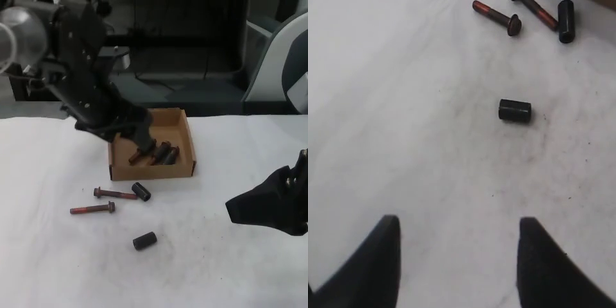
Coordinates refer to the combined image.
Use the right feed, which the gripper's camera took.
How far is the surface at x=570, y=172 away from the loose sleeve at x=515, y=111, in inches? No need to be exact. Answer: 3 in
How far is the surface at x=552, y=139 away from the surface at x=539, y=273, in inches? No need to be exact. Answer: 9 in
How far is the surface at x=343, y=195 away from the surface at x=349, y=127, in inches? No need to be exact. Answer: 3 in
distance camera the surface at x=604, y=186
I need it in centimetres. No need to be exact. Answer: 28 cm
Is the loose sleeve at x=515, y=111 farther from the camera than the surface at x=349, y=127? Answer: no
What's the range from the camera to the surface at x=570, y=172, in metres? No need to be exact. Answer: 0.30 m
